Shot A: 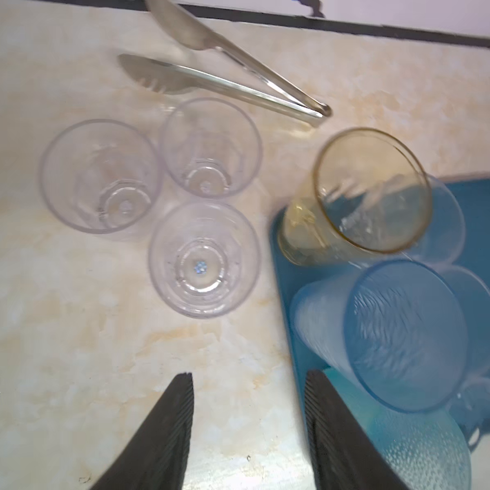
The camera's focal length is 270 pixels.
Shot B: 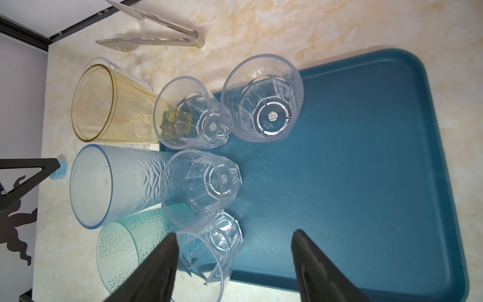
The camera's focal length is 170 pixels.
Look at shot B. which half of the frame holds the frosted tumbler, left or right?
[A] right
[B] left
B

